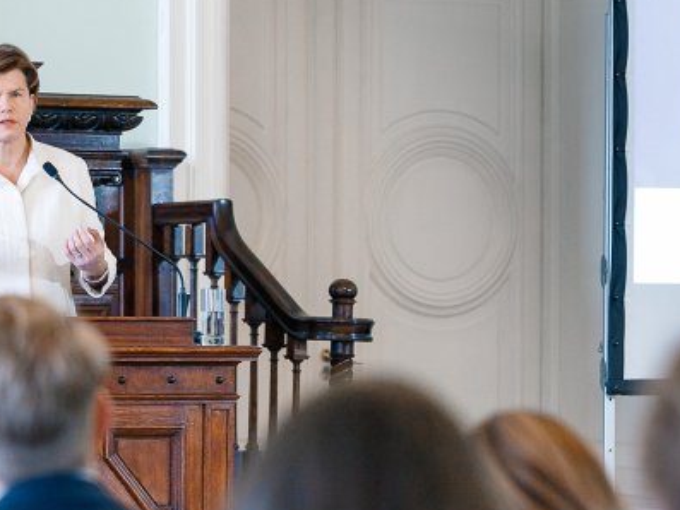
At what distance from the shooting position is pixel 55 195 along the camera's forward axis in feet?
29.6

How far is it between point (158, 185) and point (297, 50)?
221cm

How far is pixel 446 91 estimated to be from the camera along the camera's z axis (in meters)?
13.8

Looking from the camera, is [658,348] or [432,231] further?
[432,231]

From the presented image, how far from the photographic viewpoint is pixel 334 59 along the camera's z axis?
44.6 feet

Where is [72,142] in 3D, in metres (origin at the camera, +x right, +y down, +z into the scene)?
(-0.74, -0.31, 10.51)

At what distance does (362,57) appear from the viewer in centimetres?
1368

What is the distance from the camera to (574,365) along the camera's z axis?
13785 millimetres

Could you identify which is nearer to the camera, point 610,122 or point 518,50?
point 610,122

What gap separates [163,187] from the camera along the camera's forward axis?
11.4 metres

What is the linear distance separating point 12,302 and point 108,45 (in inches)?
294

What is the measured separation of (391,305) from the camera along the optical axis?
534 inches

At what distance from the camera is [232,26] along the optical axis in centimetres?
1331

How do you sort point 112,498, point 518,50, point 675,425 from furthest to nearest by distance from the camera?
point 518,50 → point 112,498 → point 675,425

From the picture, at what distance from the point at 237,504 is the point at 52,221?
21.2ft

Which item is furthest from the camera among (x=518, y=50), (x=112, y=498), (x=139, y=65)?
(x=518, y=50)

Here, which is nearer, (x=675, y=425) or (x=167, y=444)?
(x=675, y=425)

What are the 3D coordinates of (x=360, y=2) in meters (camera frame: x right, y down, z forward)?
(0.07, -0.91, 13.67)

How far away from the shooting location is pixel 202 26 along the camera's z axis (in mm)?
11896

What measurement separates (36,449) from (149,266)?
6.62 meters

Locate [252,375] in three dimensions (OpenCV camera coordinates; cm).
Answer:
(-24, 33, 1040)

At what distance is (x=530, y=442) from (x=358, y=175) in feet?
31.6

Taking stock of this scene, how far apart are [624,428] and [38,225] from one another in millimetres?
4195
